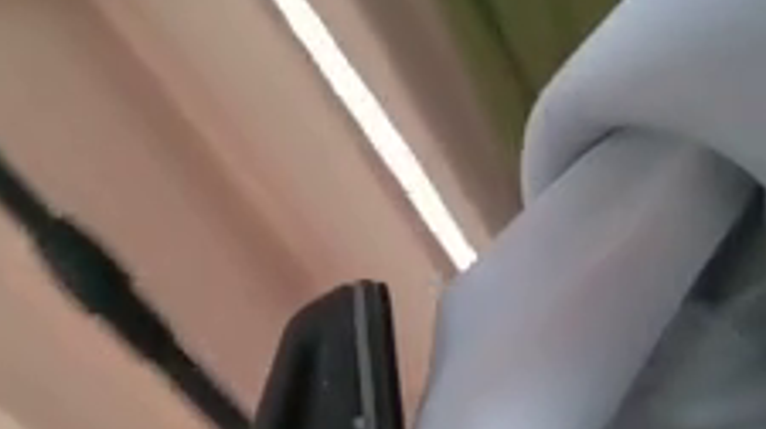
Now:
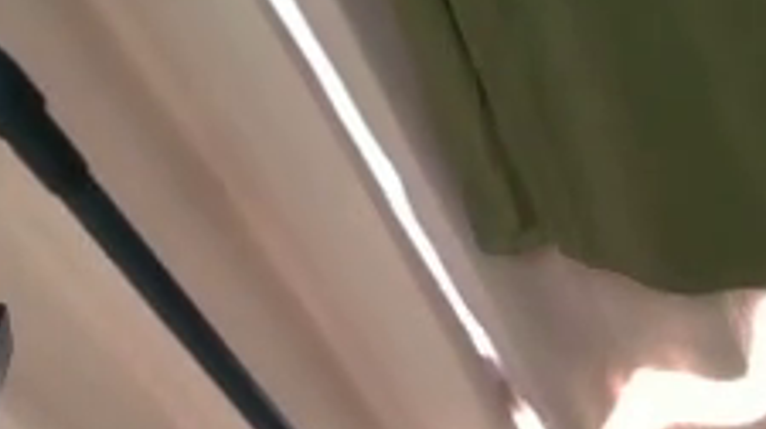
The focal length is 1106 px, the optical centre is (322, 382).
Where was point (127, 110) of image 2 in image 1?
[216, 224]
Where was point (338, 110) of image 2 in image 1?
[427, 221]
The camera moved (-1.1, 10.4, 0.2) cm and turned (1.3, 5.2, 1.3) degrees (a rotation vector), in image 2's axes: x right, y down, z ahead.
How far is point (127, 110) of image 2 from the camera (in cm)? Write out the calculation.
Same point in image 1: (216, 224)
Lens distortion: small
With the camera's turn undone = (216, 224) rotated by (-1.3, -5.2, -1.3) degrees = (111, 251)
Parallax in y = 251 - 110 = 141 px
Pixels from centre = 251 - 382 = -131 px
Depth = (focal length * move down - pixels from centre * move ahead) / parallax = (1106 * 10.4 - (-131) * 0.2) / 141 = (11502.4 - (-26.2)) / 141 = 11528.6 / 141 = 81.8 cm
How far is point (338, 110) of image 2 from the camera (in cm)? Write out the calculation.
Same point in image 1: (427, 221)
Lens distortion: small
With the camera's turn undone = (427, 221) rotated by (-1.3, -5.2, -1.3) degrees = (323, 246)
Parallax in y = 246 - 110 = 136 px
Pixels from centre = 246 - 382 = -136 px
Depth = (focal length * move down - pixels from centre * move ahead) / parallax = (1106 * 10.4 - (-136) * 0.2) / 136 = (11502.4 - (-27.2)) / 136 = 11529.6 / 136 = 84.8 cm
